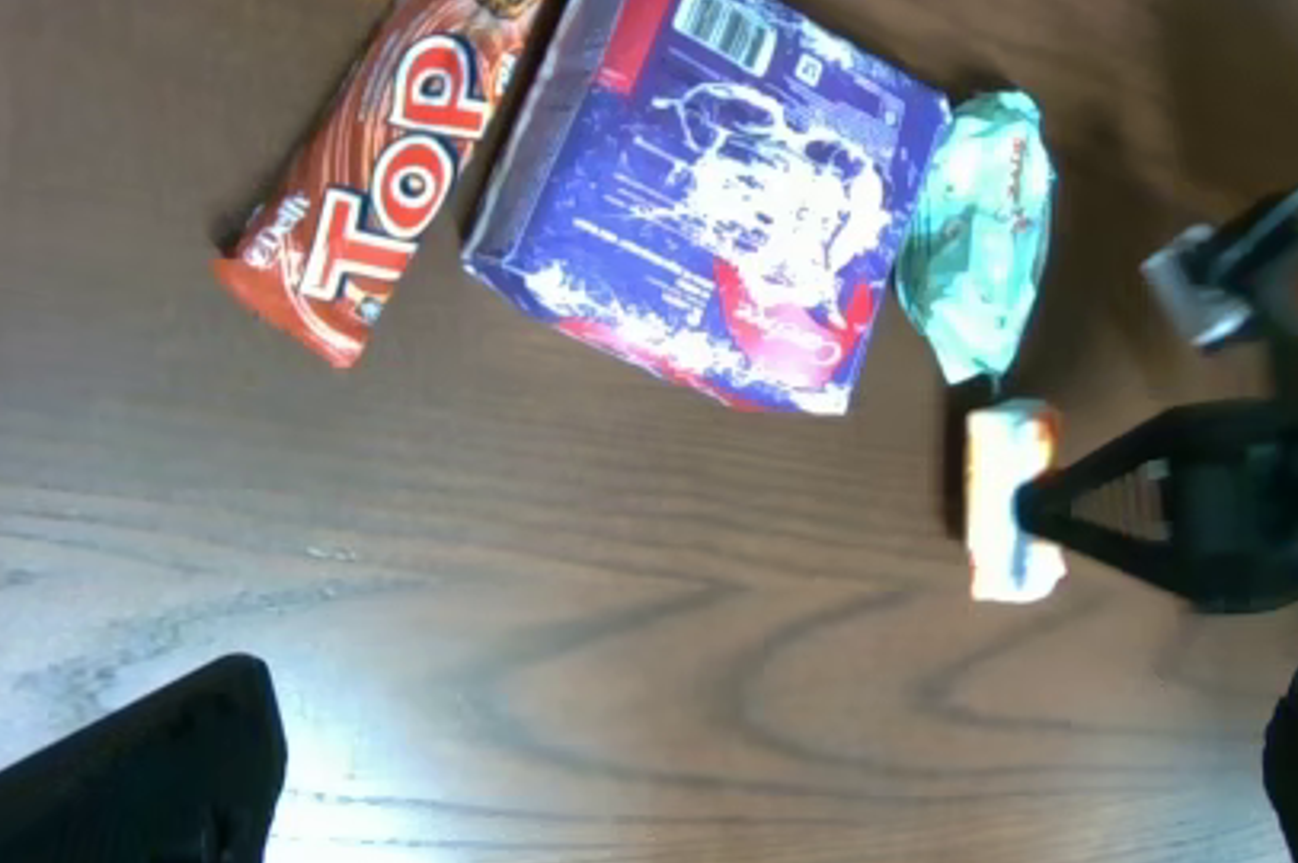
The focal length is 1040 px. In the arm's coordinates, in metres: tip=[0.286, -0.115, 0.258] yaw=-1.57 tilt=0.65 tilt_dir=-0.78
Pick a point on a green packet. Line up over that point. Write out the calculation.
Green packet: pixel (973, 254)
Where the gripper would land: (368, 440)
Gap right in the picture ≈ 0.201 m
Gap up in the picture ≈ 0.067 m
Picture right, in the arm's axes = (cos(yaw), sin(yaw)) = (cos(-1.57), sin(-1.57)) = (0.001, -1.000)
Picture up, in the arm's axes = (-sin(yaw), cos(yaw)) = (1.000, 0.001)
Move = gap right * picture right + gap up * picture up = 0.201 * (0.001, -1.000) + 0.067 * (1.000, 0.001) = (0.067, -0.201) m
Target = tip + move = (0.286, -0.115) + (0.067, -0.201) = (0.353, -0.316) m
Distance to move = sqrt(0.067^2 + (-0.201)^2) = 0.212 m
Lined up to begin with (within 0.02 m)? 0.212 >= 0.02, so no
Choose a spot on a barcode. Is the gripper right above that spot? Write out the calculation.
Barcode: pixel (717, 23)
Where the gripper would land: (368, 440)
Gap right in the picture ≈ 0.091 m
Gap up in the picture ≈ 0.131 m
Picture right, in the arm's axes = (cos(yaw), sin(yaw)) = (cos(-1.57), sin(-1.57)) = (0.001, -1.000)
Picture up, in the arm's axes = (-sin(yaw), cos(yaw)) = (1.000, 0.001)
Move = gap right * picture right + gap up * picture up = 0.091 * (0.001, -1.000) + 0.131 * (1.000, 0.001) = (0.131, -0.091) m
Target = tip + move = (0.286, -0.115) + (0.131, -0.091) = (0.417, -0.206) m
Distance to move = sqrt(0.131^2 + (-0.091)^2) = 0.160 m
Lined up (within 0.02 m)? 0.160 >= 0.02, so no
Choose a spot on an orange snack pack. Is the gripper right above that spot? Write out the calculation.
Orange snack pack: pixel (311, 266)
Where the gripper would land: (368, 440)
Gap right in the picture ≈ -0.019 m
Gap up in the picture ≈ 0.054 m
Picture right, in the arm's axes = (cos(yaw), sin(yaw)) = (cos(-1.57), sin(-1.57)) = (0.001, -1.000)
Picture up, in the arm's axes = (-sin(yaw), cos(yaw)) = (1.000, 0.001)
Move = gap right * picture right + gap up * picture up = -0.019 * (0.001, -1.000) + 0.054 * (1.000, 0.001) = (0.054, 0.019) m
Target = tip + move = (0.286, -0.115) + (0.054, 0.019) = (0.340, -0.096) m
Distance to move = sqrt(0.054^2 + 0.019^2) = 0.057 m
Lined up (within 0.02 m)? 0.057 >= 0.02, so no
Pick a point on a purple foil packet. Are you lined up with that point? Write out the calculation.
Purple foil packet: pixel (711, 171)
Where the gripper would land: (368, 440)
Gap right in the picture ≈ 0.090 m
Gap up in the picture ≈ 0.086 m
Picture right, in the arm's axes = (cos(yaw), sin(yaw)) = (cos(-1.57), sin(-1.57)) = (0.001, -1.000)
Picture up, in the arm's axes = (-sin(yaw), cos(yaw)) = (1.000, 0.001)
Move = gap right * picture right + gap up * picture up = 0.090 * (0.001, -1.000) + 0.086 * (1.000, 0.001) = (0.086, -0.090) m
Target = tip + move = (0.286, -0.115) + (0.086, -0.090) = (0.372, -0.205) m
Distance to move = sqrt(0.086^2 + (-0.090)^2) = 0.124 m
Lined up (within 0.02 m)? 0.124 >= 0.02, so no
